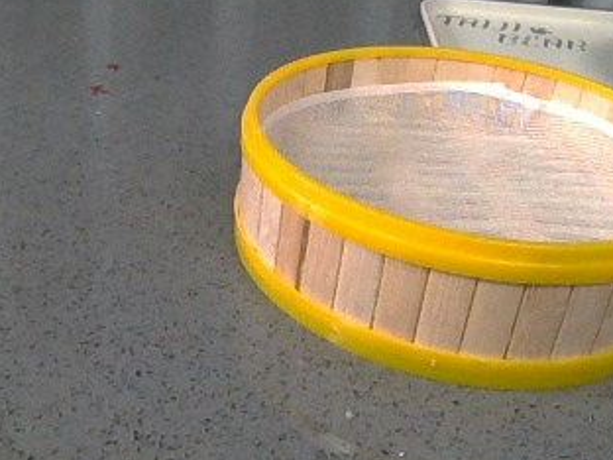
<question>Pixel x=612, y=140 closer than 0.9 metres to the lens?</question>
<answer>Yes</answer>
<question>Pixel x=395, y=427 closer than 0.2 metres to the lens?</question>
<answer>No</answer>
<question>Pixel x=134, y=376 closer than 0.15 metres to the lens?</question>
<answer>No</answer>
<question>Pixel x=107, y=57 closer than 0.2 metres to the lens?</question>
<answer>No</answer>
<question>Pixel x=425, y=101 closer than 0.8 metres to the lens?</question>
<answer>Yes</answer>
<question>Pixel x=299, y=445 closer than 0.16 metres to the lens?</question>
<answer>No</answer>
